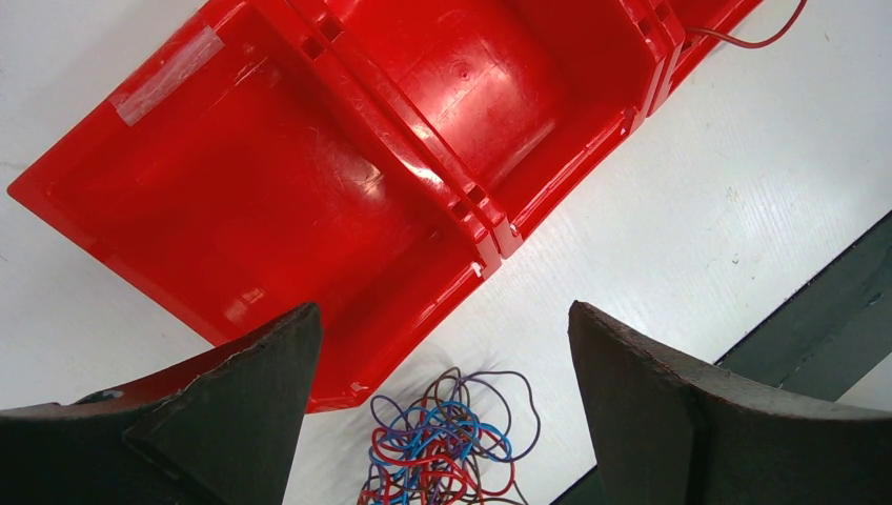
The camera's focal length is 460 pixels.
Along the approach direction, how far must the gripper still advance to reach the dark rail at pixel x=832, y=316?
14 centimeters
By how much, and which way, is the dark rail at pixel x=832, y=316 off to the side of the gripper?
right by 34 centimeters
